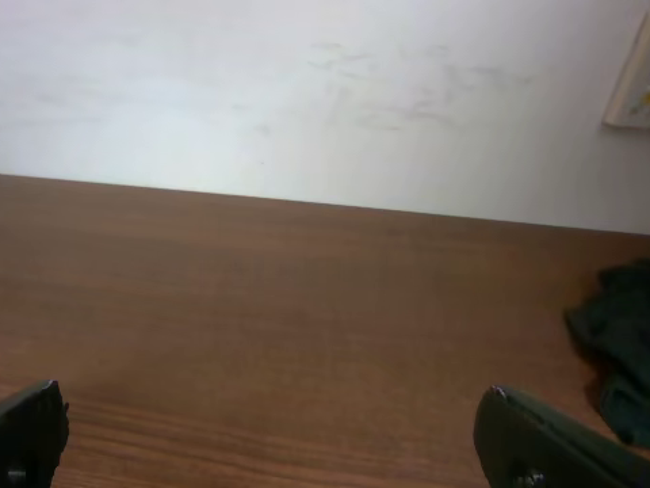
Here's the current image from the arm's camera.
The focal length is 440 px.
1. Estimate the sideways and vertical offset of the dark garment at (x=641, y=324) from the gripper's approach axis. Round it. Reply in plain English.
The alignment correction needed for the dark garment at (x=641, y=324) in the tool frame is 30 centimeters to the right and 14 centimeters down.
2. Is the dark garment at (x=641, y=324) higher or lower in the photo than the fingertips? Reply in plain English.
In the photo, the dark garment at (x=641, y=324) appears higher than the fingertips.
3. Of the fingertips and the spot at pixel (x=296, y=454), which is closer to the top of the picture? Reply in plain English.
The fingertips are closer to the top edge than the spot at pixel (x=296, y=454).
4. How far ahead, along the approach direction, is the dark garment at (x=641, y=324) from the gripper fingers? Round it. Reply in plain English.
Counting only the direction the gripper points, the dark garment at (x=641, y=324) is ahead of the jaw tips by 23 centimeters.
